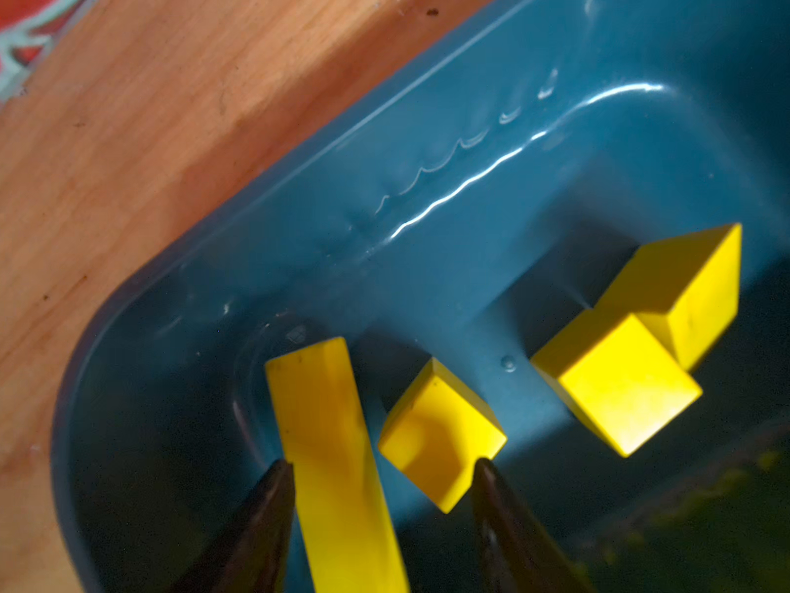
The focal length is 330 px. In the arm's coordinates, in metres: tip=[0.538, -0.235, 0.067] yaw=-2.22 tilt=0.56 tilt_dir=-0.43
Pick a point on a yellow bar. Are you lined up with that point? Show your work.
Yellow bar: at (350, 540)
Spot straight below the gripper: (385, 456)
Offset right in the image ≈ -0.014 m
Offset up in the image ≈ -0.032 m
Image right, in the arm's axes = (cos(yaw), sin(yaw)) = (cos(-2.22), sin(-2.22)) = (-0.605, -0.797)
Image up, in the arm's axes = (-sin(yaw), cos(yaw)) = (0.797, -0.605)
Move = offset right × image right + offset up × image up = -0.014 × (-0.605, -0.797) + (-0.032) × (0.797, -0.605) = (-0.017, 0.031) m
Target = tip + move = (0.538, -0.235) + (-0.017, 0.031) = (0.521, -0.204) m
Length of the move = √((-0.017)² + 0.031²) = 0.035 m
Lined up (within 0.02 m)? 0.035 ≥ 0.02, so no
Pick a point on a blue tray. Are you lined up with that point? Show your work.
Blue tray: at (590, 128)
Spot straight below the gripper: (385, 456)
Offset right in the image ≈ 0.078 m
Offset up in the image ≈ 0.109 m
Image right, in the arm's axes = (cos(yaw), sin(yaw)) = (cos(-2.22), sin(-2.22)) = (-0.605, -0.797)
Image up, in the arm's axes = (-sin(yaw), cos(yaw)) = (0.797, -0.605)
Move = offset right × image right + offset up × image up = 0.078 × (-0.605, -0.797) + 0.109 × (0.797, -0.605) = (0.040, -0.128) m
Target = tip + move = (0.538, -0.235) + (0.040, -0.128) = (0.578, -0.363) m
Length of the move = √(0.040² + (-0.128)²) = 0.134 m
Lined up (within 0.02 m)? 0.134 ≥ 0.02, so no
